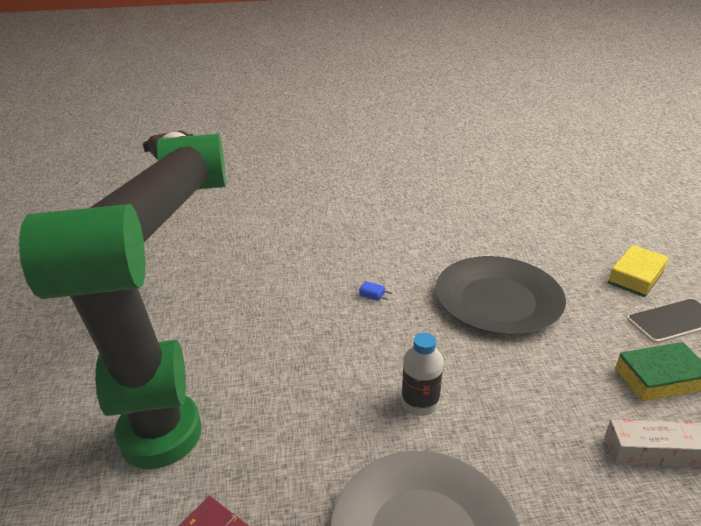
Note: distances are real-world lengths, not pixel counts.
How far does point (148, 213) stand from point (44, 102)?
1.665 metres

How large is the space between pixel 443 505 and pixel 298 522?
0.179 metres

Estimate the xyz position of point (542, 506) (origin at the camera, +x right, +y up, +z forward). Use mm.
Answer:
(237, -299, 704)

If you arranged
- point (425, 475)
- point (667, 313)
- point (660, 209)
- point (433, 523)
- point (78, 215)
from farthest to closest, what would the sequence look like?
point (660, 209), point (667, 313), point (425, 475), point (433, 523), point (78, 215)

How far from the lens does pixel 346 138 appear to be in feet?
5.519

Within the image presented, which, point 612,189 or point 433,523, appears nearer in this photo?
point 433,523

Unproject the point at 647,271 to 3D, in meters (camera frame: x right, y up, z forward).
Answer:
(0.542, -0.015, 1.046)

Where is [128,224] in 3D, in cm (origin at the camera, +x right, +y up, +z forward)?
(-21.6, 3.7, 55.6)

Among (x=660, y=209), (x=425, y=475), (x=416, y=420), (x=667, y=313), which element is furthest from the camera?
(x=660, y=209)

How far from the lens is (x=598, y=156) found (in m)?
1.547

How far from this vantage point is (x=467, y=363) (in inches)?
35.81

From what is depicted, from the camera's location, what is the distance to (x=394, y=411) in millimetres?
831

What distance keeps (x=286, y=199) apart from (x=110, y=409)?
2.502 ft

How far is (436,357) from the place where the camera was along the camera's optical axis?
0.783m

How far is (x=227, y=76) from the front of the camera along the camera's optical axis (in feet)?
7.238

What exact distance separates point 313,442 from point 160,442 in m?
0.201

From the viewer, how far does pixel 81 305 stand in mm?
582

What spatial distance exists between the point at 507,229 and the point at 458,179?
255 mm

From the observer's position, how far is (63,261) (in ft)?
1.728

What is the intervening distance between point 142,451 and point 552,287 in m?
0.731

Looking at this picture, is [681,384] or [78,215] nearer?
[78,215]

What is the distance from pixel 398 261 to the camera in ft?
3.767

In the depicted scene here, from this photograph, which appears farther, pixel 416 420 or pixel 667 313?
pixel 667 313
